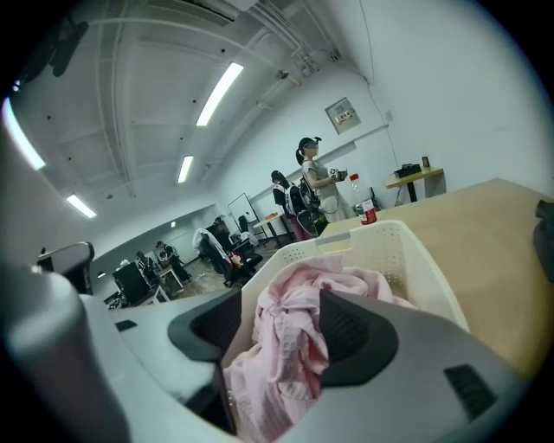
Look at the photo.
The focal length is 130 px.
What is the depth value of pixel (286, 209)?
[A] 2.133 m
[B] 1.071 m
A
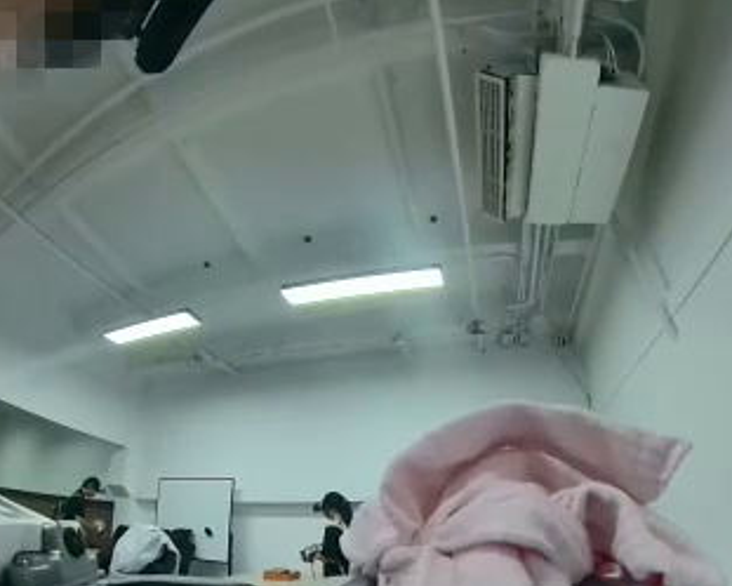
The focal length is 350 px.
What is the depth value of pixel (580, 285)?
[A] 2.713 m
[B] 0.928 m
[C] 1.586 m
A
